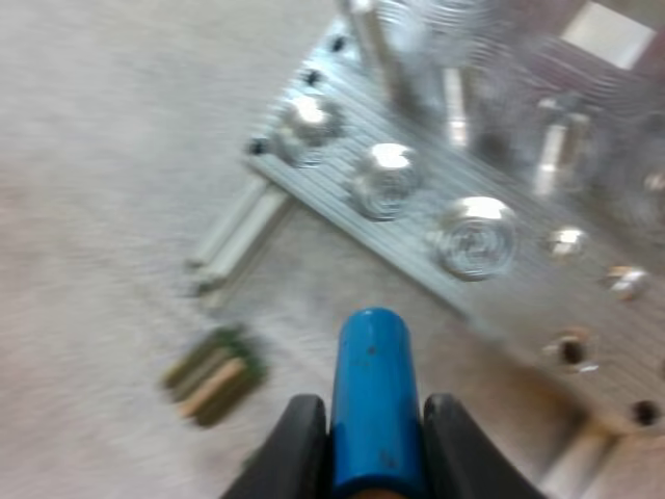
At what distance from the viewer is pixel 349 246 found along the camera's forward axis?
35.8 cm

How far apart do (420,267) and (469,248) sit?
2.4 cm

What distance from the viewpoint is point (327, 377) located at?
0.34m

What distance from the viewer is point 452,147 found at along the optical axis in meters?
0.30

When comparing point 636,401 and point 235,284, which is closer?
point 636,401

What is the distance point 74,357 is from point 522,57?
0.30m

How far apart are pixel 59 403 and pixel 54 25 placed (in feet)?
0.84

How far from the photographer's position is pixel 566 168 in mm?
290

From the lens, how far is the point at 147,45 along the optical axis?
16.53 inches

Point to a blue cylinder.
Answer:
(372, 396)

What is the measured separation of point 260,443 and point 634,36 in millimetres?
277

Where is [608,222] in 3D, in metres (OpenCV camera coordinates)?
(0.118, -0.016, 0.281)

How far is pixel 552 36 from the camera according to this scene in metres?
0.30

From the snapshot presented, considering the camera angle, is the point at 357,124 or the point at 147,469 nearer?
the point at 357,124

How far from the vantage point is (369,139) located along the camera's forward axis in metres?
0.31

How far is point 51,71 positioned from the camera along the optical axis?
432 millimetres

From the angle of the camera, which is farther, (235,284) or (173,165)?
(173,165)

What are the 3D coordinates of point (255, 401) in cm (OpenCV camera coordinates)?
(-4.7, 7.8, 35.0)
